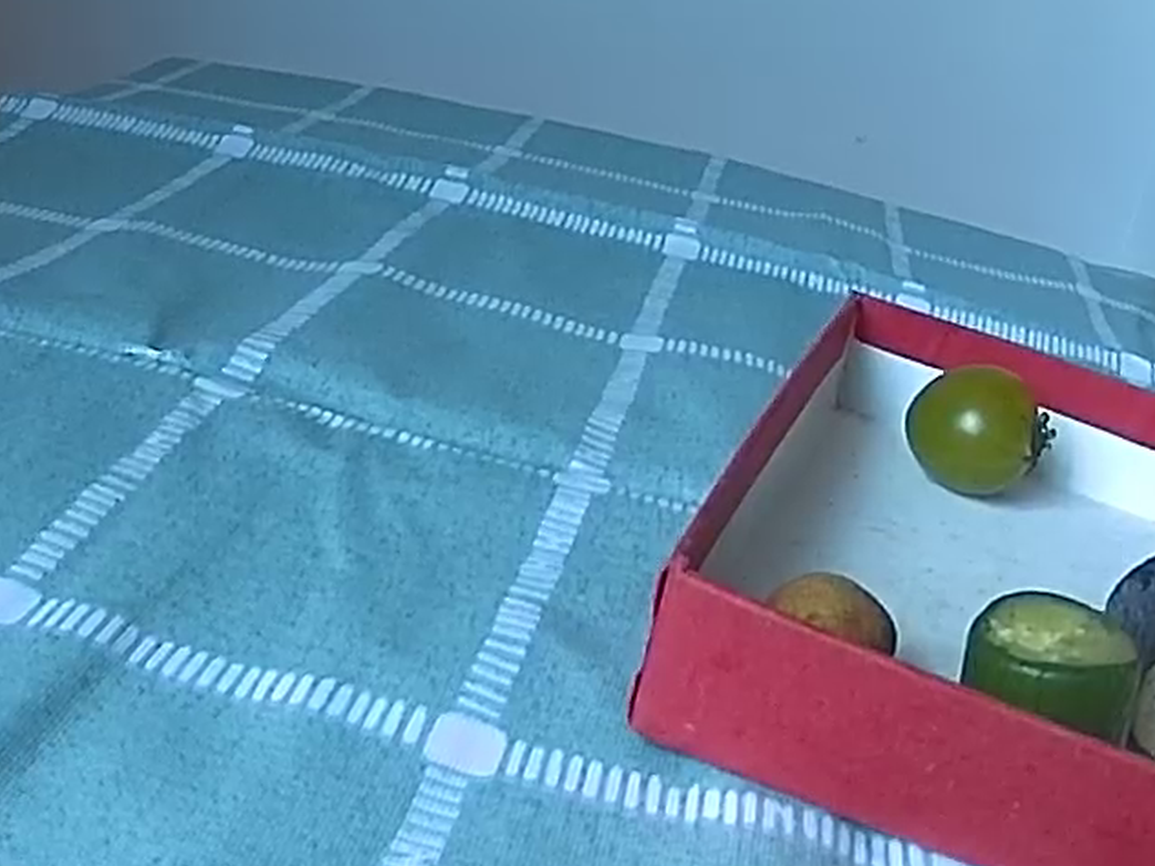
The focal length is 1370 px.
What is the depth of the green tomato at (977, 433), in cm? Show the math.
Real span: about 3.4 cm
Edges: (934, 378), (1016, 481)
Span in pixels = sqrt((1016 - 934)^2 + (481 - 378)^2) = 132 px
Distance from the camera = focal length * real span / span in pixels = 1370 * 3.4 / 132 = 35.3 cm
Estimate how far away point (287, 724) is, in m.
0.23
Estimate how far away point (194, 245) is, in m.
0.42
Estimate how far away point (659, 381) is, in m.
0.39
